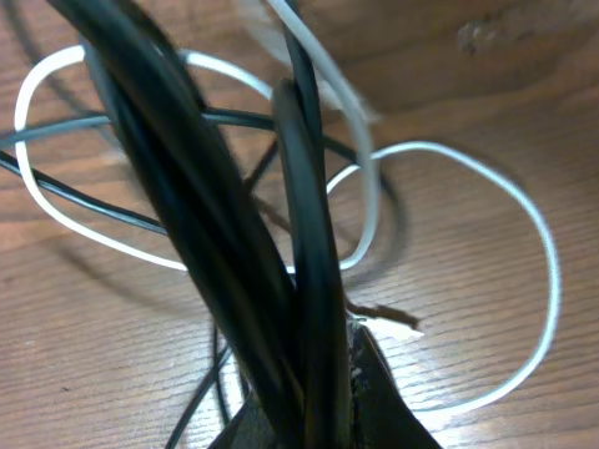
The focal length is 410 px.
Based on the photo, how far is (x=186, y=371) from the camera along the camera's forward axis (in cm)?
21.7

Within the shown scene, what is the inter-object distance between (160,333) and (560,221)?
215 millimetres

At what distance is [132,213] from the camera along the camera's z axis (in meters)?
0.216

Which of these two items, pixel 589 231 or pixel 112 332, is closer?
pixel 589 231

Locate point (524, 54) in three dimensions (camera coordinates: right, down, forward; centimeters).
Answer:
(11.2, -8.5, 19.5)

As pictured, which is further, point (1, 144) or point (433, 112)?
point (1, 144)

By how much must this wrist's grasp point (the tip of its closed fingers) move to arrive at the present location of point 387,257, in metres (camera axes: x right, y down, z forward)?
(0.042, -0.018, 0.111)

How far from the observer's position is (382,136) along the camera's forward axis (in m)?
0.203

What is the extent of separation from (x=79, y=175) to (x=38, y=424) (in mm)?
139

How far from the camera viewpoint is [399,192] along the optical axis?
0.668 ft

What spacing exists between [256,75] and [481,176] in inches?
4.92

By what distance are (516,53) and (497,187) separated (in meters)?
0.068

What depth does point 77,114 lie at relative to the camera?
0.710 feet

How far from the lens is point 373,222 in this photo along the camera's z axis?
205 millimetres

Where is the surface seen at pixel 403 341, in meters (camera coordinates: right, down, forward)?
(0.054, 0.060, 0.207)

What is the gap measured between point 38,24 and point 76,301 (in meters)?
0.148

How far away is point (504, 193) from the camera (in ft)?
0.653

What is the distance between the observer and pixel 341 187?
0.206 metres

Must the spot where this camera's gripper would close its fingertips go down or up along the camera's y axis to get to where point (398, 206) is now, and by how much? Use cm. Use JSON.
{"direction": "up", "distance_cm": 4.4}

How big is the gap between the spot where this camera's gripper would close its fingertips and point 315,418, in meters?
0.031

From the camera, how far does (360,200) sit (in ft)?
0.675

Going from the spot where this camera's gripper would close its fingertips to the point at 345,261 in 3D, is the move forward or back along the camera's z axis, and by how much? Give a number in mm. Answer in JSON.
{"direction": "forward", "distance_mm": 113}

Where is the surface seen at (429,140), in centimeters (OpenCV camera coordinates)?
(6.6, -4.2, 20.1)

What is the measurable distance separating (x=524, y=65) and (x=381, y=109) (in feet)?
0.243

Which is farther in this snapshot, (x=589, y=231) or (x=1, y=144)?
(x=1, y=144)
